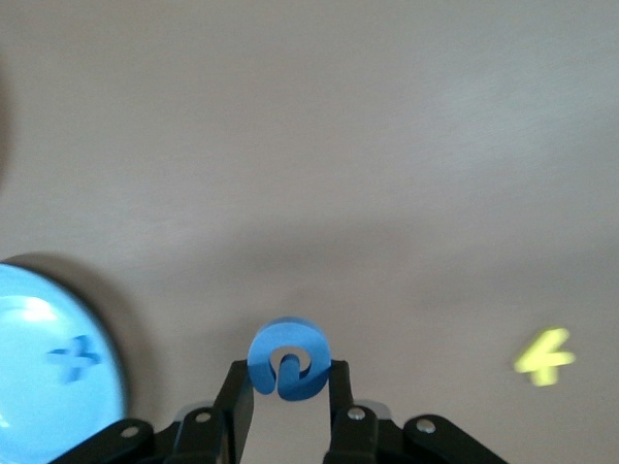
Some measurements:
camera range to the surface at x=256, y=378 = 15 cm
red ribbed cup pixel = no red ribbed cup visible
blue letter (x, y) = x=288, y=361
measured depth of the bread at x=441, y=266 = no bread visible
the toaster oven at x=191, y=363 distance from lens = not visible
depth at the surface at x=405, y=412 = 27 cm
